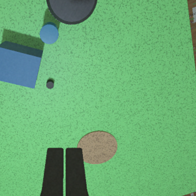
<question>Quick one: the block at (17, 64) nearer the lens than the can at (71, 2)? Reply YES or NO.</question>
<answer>NO</answer>
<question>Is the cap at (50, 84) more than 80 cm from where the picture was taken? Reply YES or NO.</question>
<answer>NO</answer>
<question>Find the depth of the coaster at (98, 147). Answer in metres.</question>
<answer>0.495 m from the camera.</answer>
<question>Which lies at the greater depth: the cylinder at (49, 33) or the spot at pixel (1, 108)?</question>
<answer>The spot at pixel (1, 108) is farther.</answer>
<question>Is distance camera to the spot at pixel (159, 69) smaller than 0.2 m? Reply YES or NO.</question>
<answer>NO</answer>
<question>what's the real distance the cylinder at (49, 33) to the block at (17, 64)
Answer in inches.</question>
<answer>Approximately 3.0 in.</answer>
